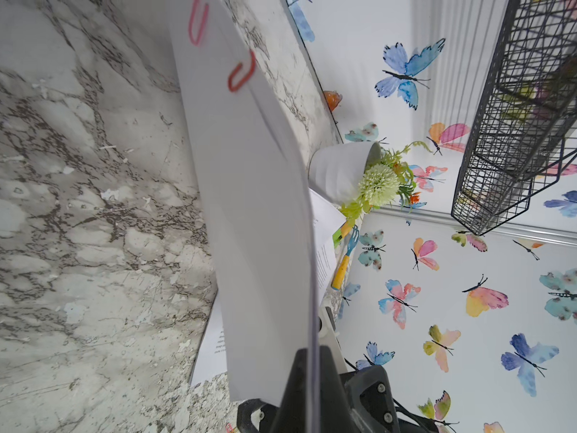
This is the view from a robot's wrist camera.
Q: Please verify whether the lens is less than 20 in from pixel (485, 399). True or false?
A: false
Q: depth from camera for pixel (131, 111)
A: 20.9 cm, roughly.
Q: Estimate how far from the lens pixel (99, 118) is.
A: Estimated at 19.2 cm.
